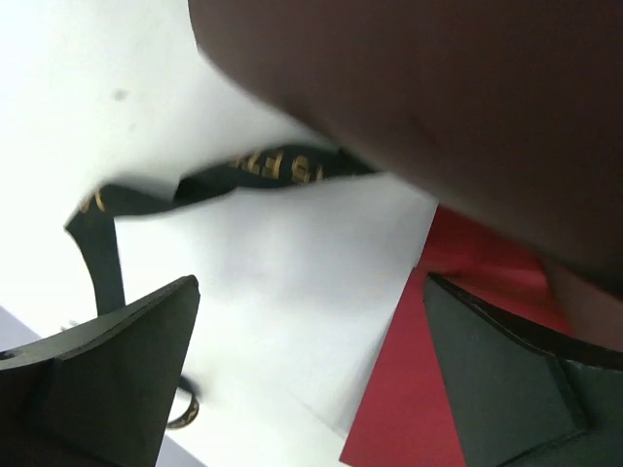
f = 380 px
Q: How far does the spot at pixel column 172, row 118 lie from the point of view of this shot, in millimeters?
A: Approximately 148 millimeters.
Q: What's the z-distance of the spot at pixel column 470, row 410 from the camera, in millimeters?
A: Approximately 104 millimeters.
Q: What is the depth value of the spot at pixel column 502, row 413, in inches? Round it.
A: Approximately 3 inches.
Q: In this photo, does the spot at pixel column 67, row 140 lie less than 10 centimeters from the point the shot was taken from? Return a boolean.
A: False
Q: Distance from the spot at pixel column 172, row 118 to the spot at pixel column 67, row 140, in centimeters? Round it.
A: Approximately 7 centimeters.
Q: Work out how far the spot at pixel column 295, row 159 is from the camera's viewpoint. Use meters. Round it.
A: Approximately 0.14 meters.
